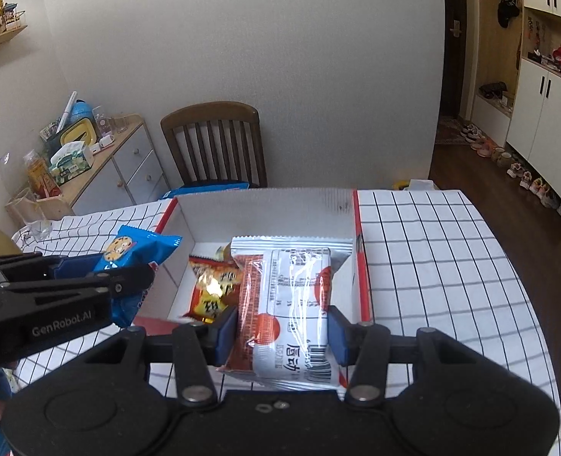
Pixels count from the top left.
Which of these two is further from the camera: the spot at (442, 174), the spot at (485, 283)?

The spot at (442, 174) is further away.

Work out how far the spot at (347, 156) is from the spot at (321, 170). Answer in centimetres. A rough figure will do.

13 centimeters or so.

What's the range from the camera to the spot at (321, 170), in centimetres? A rough figure will do.

It's 125 centimeters away.

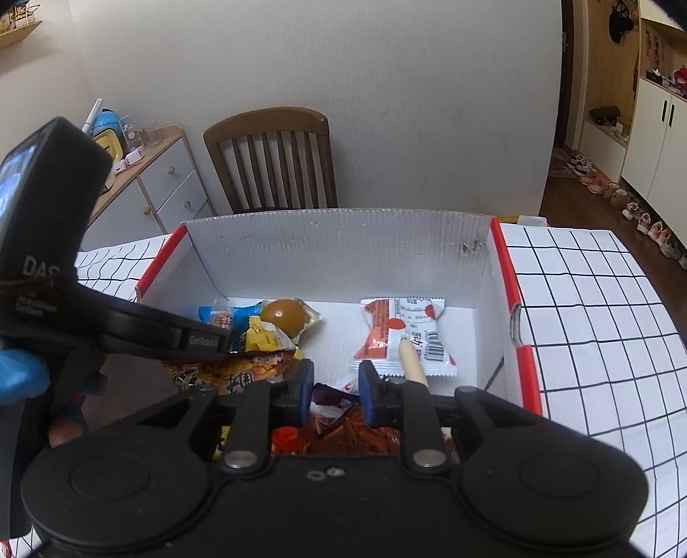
Which of these two is further from the camera: the spot at (459, 278), the spot at (564, 109)?

The spot at (564, 109) is further away.

Work out how far the spot at (261, 264) is from the spot at (498, 307). Answer in centimetres. A rough figure will do.

21 centimeters or so.

What's the range from the camera to the spot at (493, 385), in centimetres? A rough figure will do.

It's 18 centimeters away.

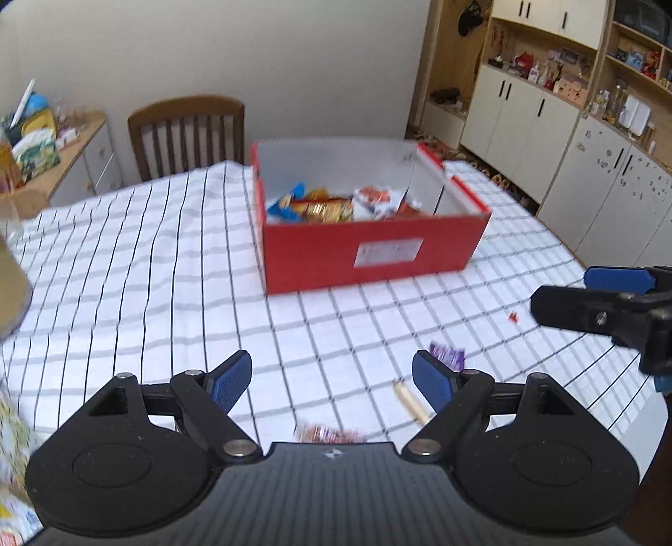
Which of these two is further from the camera: the spot at (411, 79), the spot at (444, 50)?

The spot at (444, 50) is further away.

Work out how far the spot at (416, 152) is from the spot at (429, 141). Answer in centimetres. A rough figure will do.

249 centimeters or so.

What's the range from the camera to the spot at (589, 169), in centimetres? A rough figure will do.

It's 137 centimeters away.

